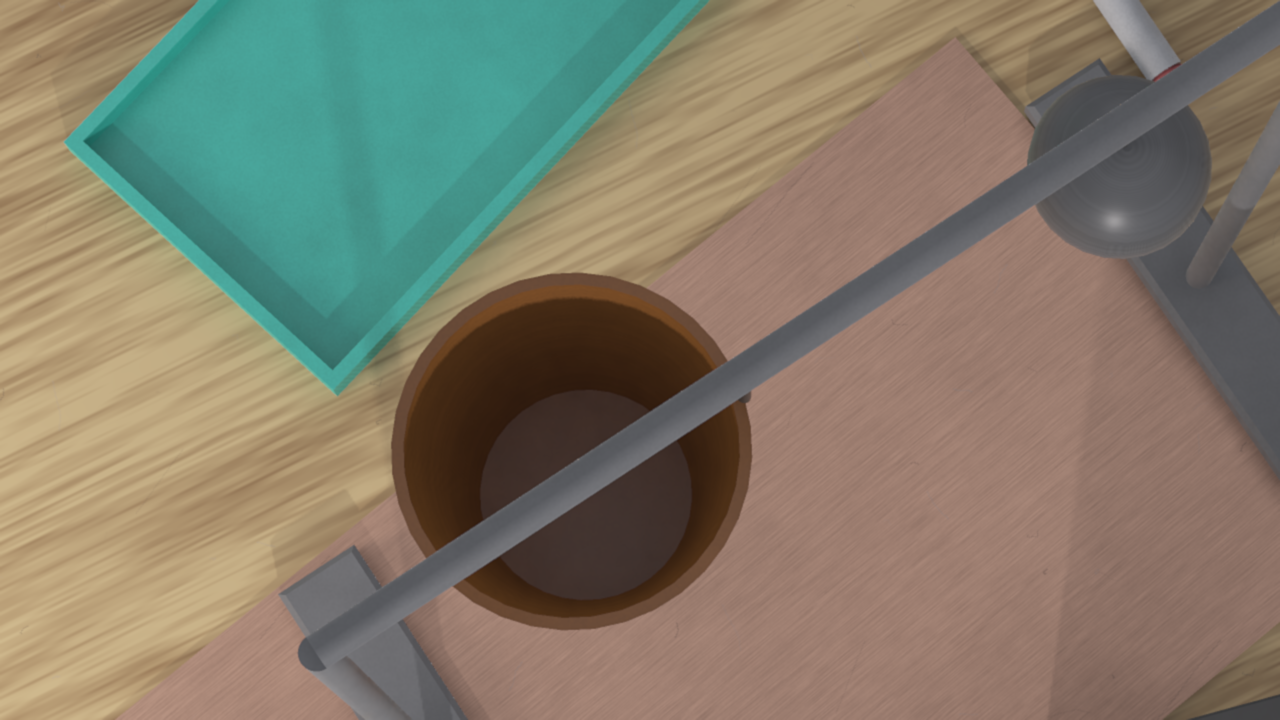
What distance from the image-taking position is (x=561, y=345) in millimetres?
1047

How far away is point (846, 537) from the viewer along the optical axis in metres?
1.380

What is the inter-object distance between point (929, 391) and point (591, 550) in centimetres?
33.3

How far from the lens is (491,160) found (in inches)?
55.25

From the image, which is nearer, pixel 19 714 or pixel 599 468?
pixel 599 468

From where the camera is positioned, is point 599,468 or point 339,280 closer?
point 599,468

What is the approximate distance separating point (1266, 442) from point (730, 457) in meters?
0.403

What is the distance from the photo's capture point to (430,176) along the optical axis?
1403 mm

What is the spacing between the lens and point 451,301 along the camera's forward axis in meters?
1.399

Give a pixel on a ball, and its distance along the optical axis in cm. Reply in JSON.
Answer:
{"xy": [1129, 180], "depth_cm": 100.1}

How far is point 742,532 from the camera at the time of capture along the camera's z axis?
4.530 feet

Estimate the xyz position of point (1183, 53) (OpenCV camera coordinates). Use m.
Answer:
(0.184, -0.104, 1.406)

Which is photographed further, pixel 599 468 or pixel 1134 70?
pixel 1134 70

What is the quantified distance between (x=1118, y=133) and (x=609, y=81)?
0.445m

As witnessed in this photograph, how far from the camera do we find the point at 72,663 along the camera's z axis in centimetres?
138.2

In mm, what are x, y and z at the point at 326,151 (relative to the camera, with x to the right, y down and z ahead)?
(-106, -71, 1405)

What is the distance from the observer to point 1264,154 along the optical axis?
3.862 feet

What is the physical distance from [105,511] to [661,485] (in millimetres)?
364
